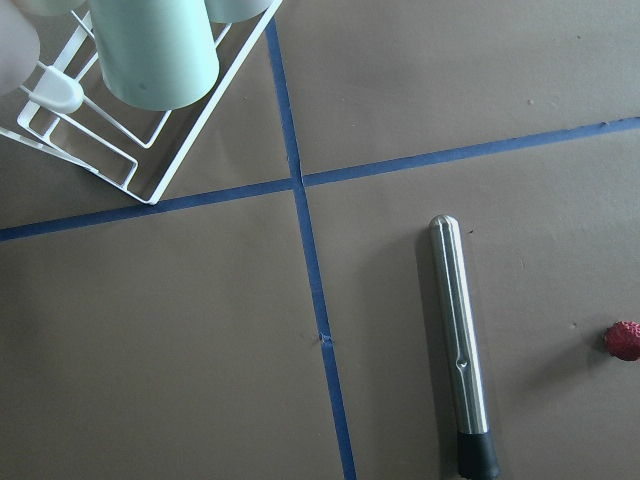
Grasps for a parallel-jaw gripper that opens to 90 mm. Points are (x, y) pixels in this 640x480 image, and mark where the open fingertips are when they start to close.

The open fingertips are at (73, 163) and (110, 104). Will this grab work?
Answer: No

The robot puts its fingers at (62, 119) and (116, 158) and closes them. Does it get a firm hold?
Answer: Yes

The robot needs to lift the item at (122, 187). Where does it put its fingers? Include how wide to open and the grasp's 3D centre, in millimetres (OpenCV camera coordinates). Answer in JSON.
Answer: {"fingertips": [[74, 130], [98, 152]], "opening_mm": 22, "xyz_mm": [-153, -66, 304]}

